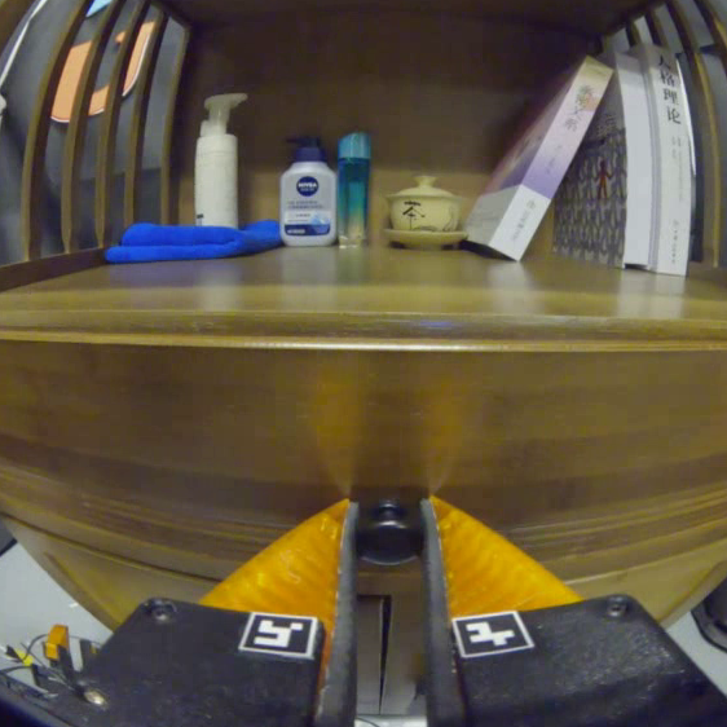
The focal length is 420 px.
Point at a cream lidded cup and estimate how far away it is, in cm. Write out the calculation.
Location: (426, 206)
Endpoints: (388, 212), (462, 212)
Apparent size = 462 − 388 = 74 px
Physical size ≈ 7.2 cm
Distance = focal length × physical size ÷ apparent size = 420 × 7.2 ÷ 74 = 40.9 cm
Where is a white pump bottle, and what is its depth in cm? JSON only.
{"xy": [217, 163], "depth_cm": 35.8}
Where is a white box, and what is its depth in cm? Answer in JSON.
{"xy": [537, 162], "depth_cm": 29.3}
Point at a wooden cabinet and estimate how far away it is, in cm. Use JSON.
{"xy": [69, 449], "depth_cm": 13.1}
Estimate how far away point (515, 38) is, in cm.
36.8
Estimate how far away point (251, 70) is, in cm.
38.3
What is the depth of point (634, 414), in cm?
12.5
